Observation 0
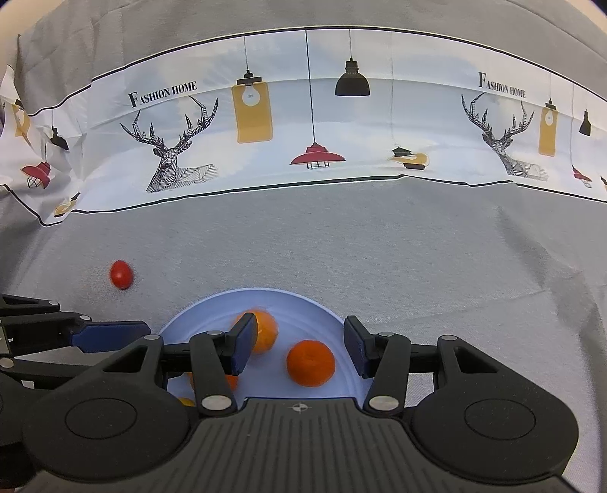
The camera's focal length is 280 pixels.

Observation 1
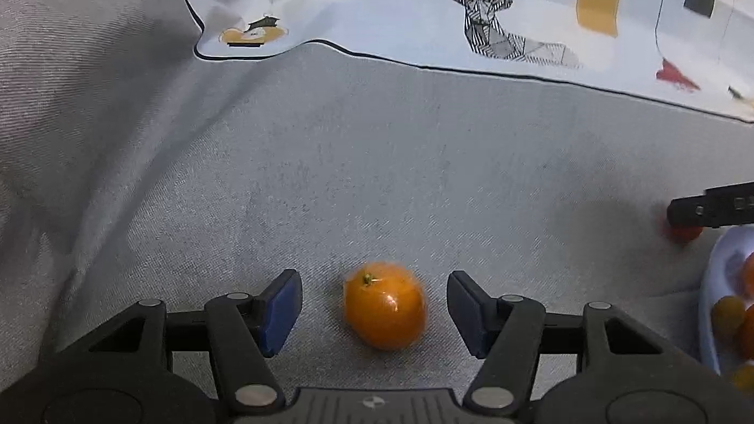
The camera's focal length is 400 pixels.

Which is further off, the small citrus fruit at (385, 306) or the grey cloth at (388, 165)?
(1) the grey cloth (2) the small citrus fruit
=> 1
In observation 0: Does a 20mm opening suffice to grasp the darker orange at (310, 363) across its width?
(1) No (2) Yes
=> 1
